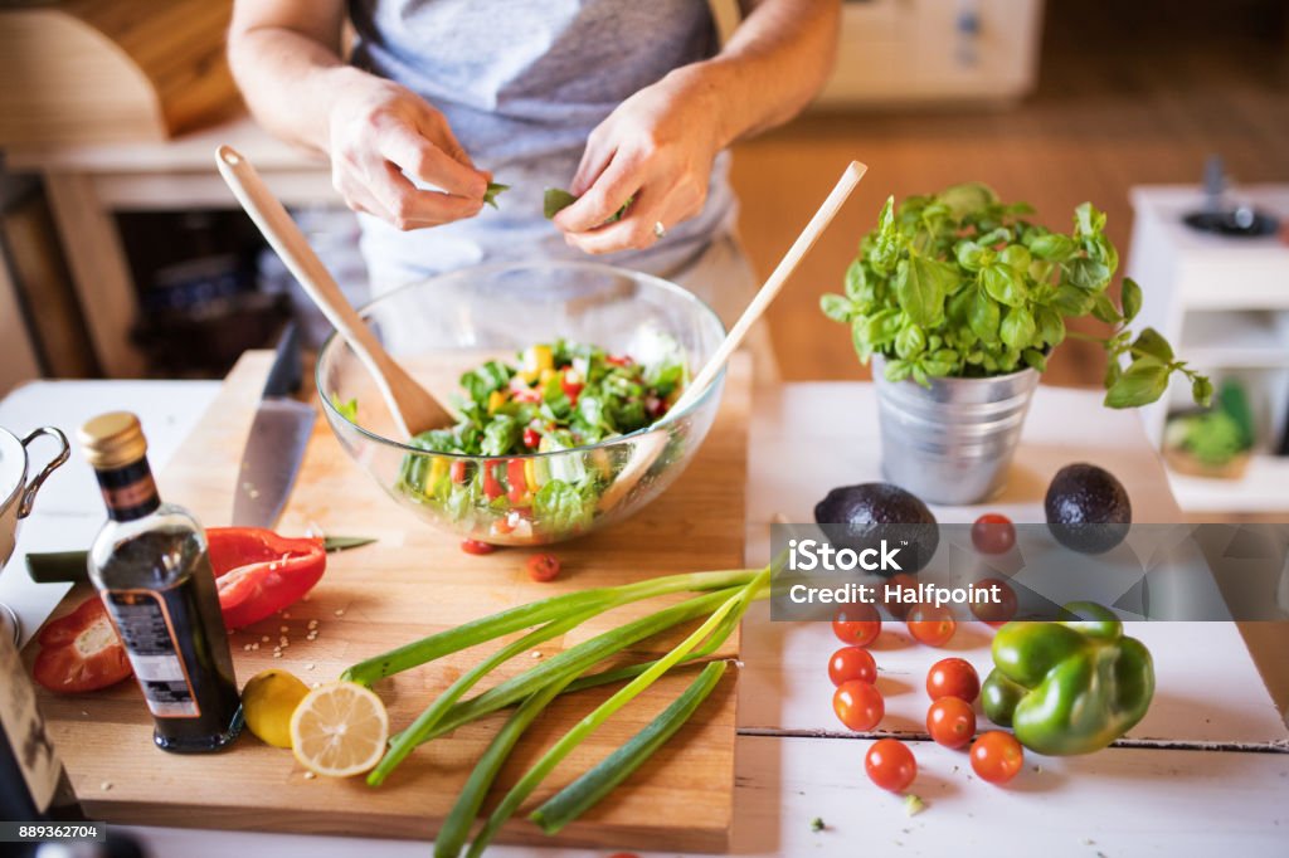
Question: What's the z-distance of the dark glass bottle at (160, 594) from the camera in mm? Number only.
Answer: 829

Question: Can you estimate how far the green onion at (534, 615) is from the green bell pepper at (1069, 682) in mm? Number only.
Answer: 287

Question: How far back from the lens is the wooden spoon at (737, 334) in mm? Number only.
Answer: 980

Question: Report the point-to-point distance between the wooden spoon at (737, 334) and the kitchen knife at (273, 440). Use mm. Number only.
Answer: 350

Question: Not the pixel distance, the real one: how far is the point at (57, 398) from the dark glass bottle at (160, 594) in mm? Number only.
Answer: 496

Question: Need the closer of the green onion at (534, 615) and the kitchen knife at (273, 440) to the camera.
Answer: green onion

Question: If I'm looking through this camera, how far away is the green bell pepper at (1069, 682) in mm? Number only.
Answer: 854

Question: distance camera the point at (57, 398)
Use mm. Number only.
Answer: 1271

